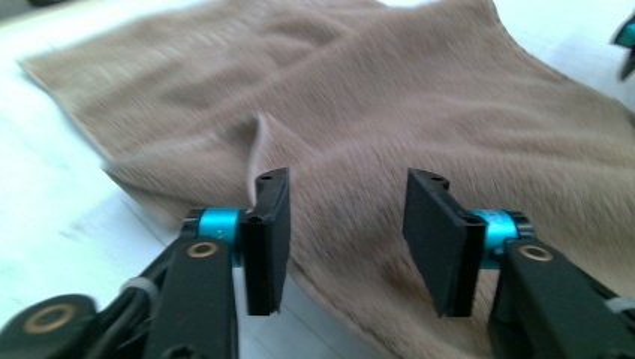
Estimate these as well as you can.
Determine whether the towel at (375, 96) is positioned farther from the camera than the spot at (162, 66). No.
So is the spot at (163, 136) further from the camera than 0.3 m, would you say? No.
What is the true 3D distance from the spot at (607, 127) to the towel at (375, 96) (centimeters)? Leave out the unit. 16.6
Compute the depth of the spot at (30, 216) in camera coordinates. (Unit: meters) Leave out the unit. 0.187
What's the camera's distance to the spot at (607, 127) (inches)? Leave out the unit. 9.0
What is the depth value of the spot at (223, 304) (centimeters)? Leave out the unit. 5.3
